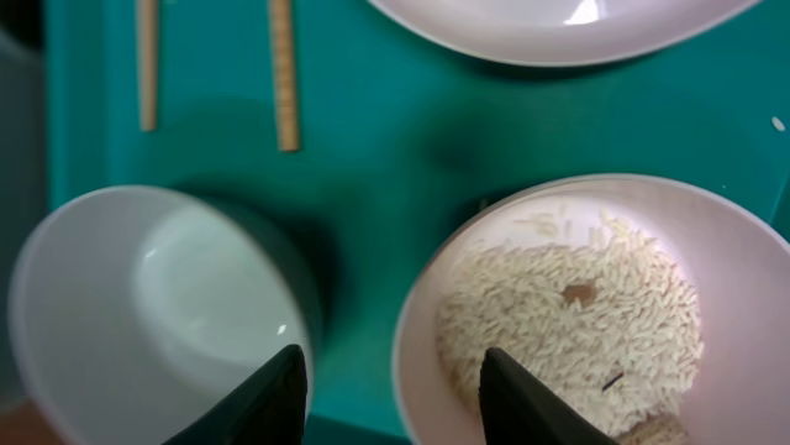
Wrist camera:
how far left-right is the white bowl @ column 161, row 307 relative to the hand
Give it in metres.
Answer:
left 0.110
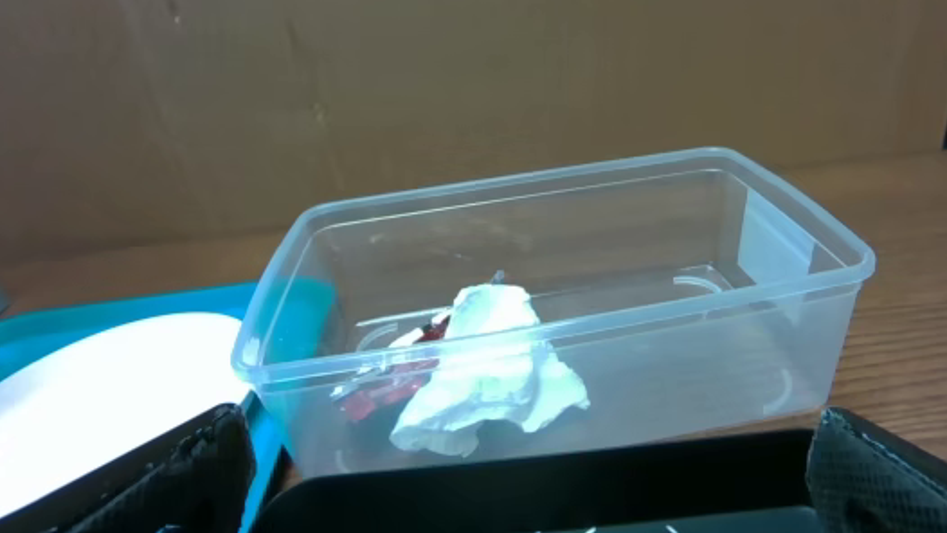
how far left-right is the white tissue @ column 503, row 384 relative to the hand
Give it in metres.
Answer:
left 0.013
